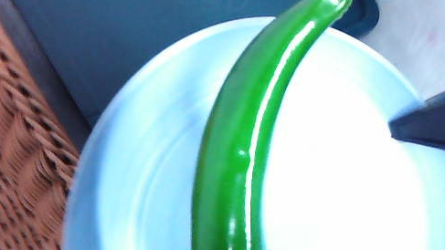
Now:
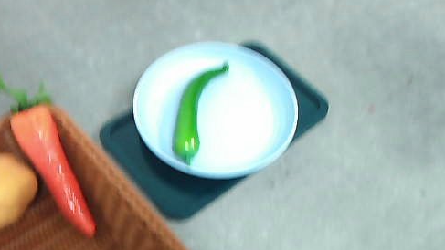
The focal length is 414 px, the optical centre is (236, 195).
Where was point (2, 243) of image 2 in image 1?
out of view
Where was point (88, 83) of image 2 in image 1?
out of view
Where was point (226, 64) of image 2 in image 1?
out of view
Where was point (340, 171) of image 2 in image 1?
hidden
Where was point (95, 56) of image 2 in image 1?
out of view
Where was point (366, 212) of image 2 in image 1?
hidden
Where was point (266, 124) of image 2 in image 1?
hidden
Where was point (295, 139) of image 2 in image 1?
hidden
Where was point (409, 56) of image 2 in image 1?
out of view
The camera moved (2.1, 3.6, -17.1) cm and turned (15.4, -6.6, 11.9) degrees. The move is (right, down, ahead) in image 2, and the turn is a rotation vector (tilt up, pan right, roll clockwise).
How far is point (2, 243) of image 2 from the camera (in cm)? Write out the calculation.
Match in image 1: out of view, so can't triangulate
Depth by eye: about 42.7 cm
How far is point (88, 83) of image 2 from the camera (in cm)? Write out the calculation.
Match in image 1: out of view, so can't triangulate
Depth by eye: about 56.2 cm
